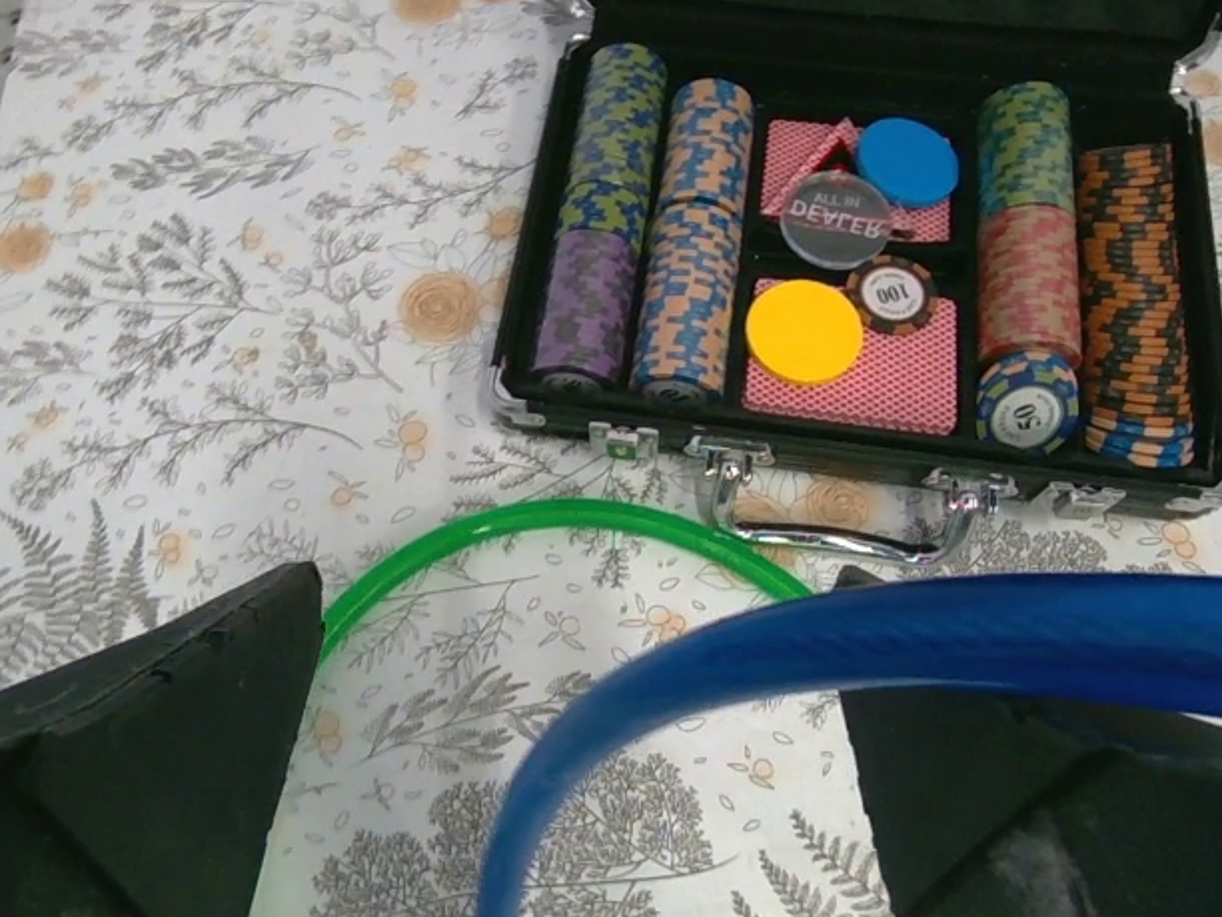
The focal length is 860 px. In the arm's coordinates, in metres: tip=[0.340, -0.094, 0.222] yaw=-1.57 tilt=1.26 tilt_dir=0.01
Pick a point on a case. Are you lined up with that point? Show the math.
Case: at (859, 52)
Going straight down, the gripper lands at: (589, 721)
Gap right in the picture ≈ 0.132 m
Gap up in the picture ≈ 0.308 m
Picture right, in the arm's axes = (cos(yaw), sin(yaw)) = (cos(-1.57), sin(-1.57)) = (0.001, -1.000)
Picture up, in the arm's axes = (-sin(yaw), cos(yaw)) = (1.000, 0.001)
Move = gap right × picture right + gap up × picture up = 0.132 × (0.001, -1.000) + 0.308 × (1.000, 0.001) = (0.308, -0.132) m
Goal = tip + move = (0.340, -0.094) + (0.308, -0.132) = (0.648, -0.226) m
Distance to move = √(0.308² + (-0.132)²) = 0.335 m
Lined up (within 0.02 m)? 0.335 ≥ 0.02, so no
